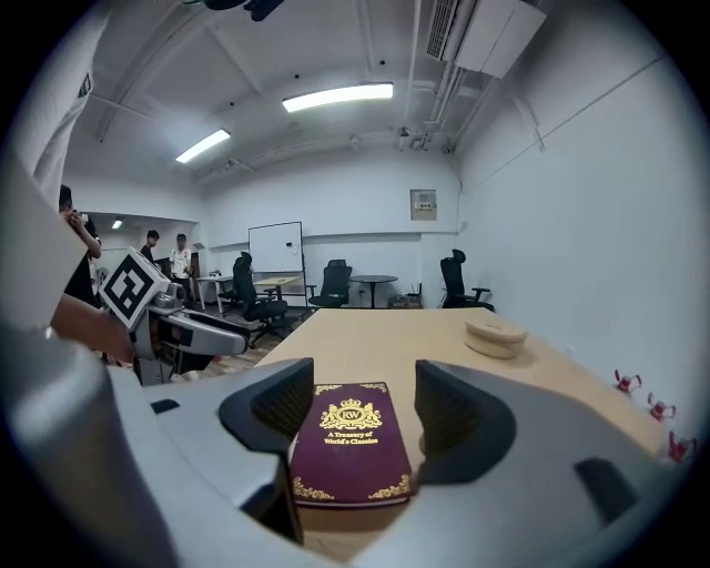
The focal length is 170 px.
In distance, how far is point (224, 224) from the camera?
317.4cm

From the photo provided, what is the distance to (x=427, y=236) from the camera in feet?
8.942

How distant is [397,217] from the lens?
2714 millimetres

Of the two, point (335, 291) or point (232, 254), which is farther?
point (232, 254)

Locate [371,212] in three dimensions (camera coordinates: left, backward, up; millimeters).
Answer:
(-178, -2756, 1173)

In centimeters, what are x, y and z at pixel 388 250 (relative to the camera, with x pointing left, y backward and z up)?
(-49.4, -288.1, 53.3)

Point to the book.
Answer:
(348, 444)

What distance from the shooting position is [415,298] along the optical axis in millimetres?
2698

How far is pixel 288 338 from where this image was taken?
23.44 inches

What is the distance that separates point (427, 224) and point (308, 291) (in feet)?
8.049

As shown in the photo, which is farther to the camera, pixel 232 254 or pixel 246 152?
pixel 232 254

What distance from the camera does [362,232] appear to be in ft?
9.278

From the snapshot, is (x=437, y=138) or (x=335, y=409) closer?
(x=335, y=409)

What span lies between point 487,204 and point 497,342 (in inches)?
87.74

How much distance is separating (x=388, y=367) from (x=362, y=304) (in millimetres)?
2693

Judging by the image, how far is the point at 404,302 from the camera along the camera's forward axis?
2697mm

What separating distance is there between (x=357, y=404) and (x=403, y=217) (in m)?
2.858

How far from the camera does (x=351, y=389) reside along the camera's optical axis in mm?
295
